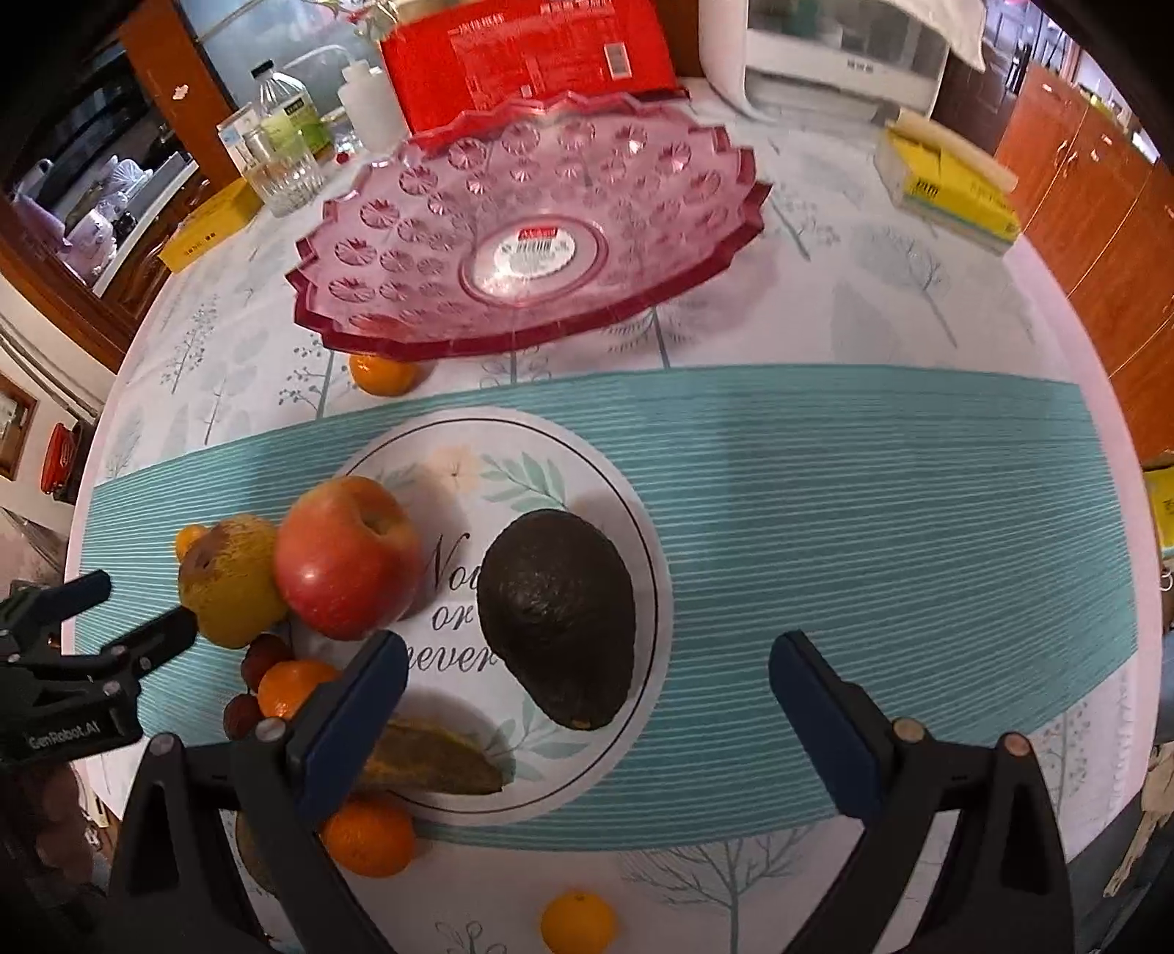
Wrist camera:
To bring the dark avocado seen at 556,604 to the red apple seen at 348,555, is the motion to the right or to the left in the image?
left
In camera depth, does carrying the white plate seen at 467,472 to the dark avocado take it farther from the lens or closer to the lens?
closer
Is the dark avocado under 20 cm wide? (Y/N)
Y
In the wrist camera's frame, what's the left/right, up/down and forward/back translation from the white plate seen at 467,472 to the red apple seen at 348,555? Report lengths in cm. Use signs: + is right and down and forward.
(-3.0, +3.5, -6.5)
